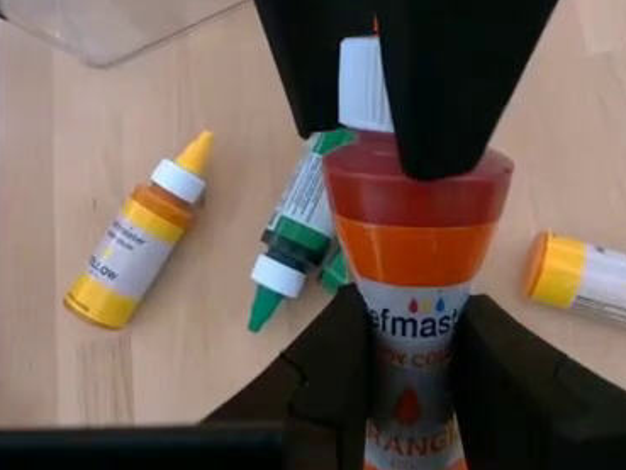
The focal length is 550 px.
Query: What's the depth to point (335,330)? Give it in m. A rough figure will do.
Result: 0.08 m
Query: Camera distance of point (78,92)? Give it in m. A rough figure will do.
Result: 0.36 m
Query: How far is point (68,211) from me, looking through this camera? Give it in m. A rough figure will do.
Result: 0.35 m
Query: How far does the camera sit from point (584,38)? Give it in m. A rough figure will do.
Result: 0.30 m
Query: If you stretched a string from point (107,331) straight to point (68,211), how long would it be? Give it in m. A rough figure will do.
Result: 0.08 m
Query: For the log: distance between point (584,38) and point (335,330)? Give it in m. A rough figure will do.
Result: 0.29 m
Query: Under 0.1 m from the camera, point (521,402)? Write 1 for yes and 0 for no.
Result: 1
